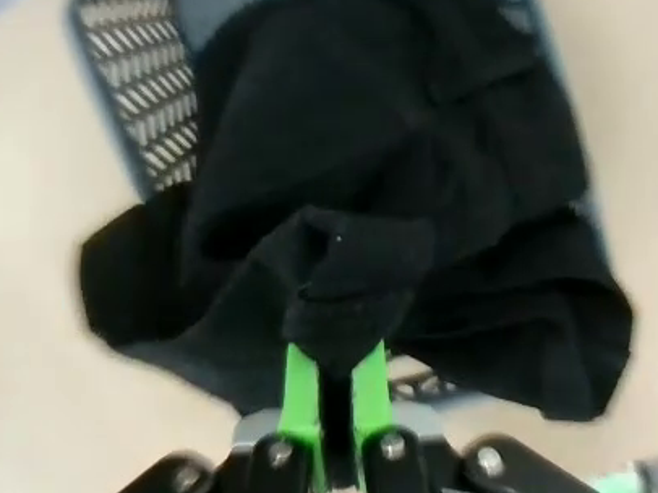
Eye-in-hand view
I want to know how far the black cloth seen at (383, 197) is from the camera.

28.4 centimeters

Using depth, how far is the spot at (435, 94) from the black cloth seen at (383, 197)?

6.7 centimeters

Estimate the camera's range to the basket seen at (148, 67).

33.2 centimeters

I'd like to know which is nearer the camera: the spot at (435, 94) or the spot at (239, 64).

the spot at (435, 94)

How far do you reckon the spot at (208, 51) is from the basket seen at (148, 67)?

5.4 centimeters

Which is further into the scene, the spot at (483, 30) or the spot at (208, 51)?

the spot at (208, 51)

